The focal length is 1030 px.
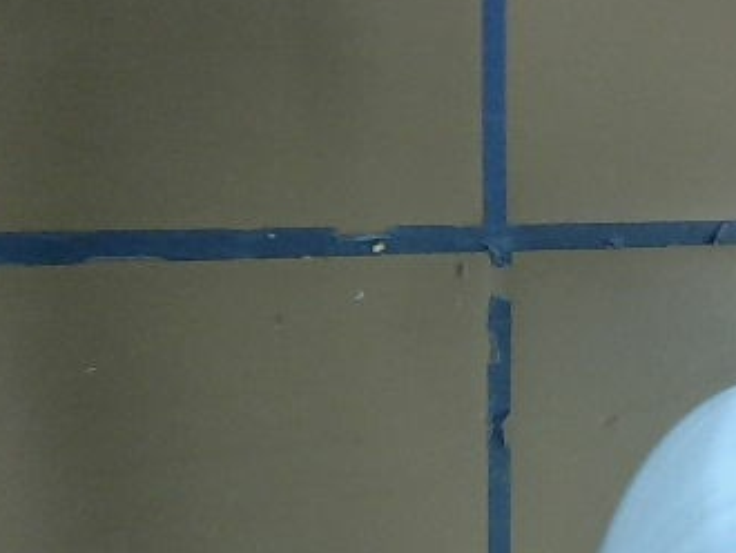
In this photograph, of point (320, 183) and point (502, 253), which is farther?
point (502, 253)

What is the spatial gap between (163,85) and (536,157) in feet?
0.449

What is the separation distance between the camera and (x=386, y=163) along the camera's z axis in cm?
36.7

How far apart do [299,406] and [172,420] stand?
4.3 cm

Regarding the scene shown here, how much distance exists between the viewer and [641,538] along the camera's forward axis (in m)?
0.190

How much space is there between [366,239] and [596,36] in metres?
0.122

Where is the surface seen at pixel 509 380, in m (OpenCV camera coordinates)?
(0.054, 0.039, 0.389)

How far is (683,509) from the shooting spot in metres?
0.196

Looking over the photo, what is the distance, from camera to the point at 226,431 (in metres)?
0.349

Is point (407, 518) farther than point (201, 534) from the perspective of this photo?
Yes

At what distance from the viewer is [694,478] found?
198 millimetres

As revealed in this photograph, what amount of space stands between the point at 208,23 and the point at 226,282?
8.1 centimetres

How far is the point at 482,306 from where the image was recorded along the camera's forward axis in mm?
384

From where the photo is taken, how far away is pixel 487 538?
388mm

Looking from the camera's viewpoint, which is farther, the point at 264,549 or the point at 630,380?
the point at 630,380

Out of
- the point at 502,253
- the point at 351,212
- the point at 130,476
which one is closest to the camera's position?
the point at 130,476

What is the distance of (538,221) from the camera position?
15.41 inches

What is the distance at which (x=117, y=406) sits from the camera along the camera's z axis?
0.336m

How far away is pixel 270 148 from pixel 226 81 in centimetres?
2.5

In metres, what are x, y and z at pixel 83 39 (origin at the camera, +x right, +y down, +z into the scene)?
(-0.084, -0.070, 0.329)

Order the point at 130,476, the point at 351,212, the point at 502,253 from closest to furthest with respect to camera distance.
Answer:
the point at 130,476
the point at 351,212
the point at 502,253

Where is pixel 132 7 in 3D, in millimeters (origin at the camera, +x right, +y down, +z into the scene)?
(-71, -81, 334)

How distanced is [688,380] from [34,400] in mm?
254
